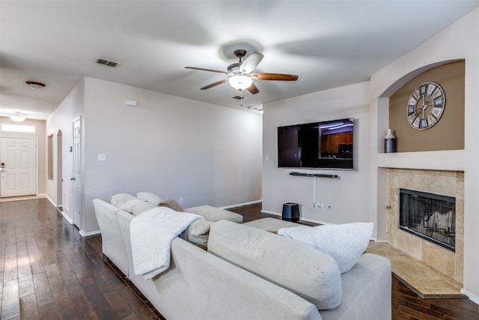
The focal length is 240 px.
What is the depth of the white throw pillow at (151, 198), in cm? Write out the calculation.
Opposite edges: (137, 193), (161, 201)
Physical size: about 31.0 cm
Apparent size = sqrt((161 - 137)^2 + (201 - 193)^2) = 25 px
Distance from the camera = focal length * physical size / apparent size = 240 * 31.0 / 25 = 297.6 cm
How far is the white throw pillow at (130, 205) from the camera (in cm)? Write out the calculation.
Opposite edges: (119, 208), (143, 201)
Physical size: about 24.5 cm
Apparent size = sqrt((143 - 119)^2 + (208 - 201)^2) = 25 px
Distance from the camera = focal length * physical size / apparent size = 240 * 24.5 / 25 = 235.2 cm
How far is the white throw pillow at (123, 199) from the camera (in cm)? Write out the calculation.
Opposite edges: (110, 202), (136, 197)
Physical size: about 31.0 cm
Apparent size = sqrt((136 - 110)^2 + (202 - 197)^2) = 26 px
Distance from the camera = focal length * physical size / apparent size = 240 * 31.0 / 26 = 286.2 cm
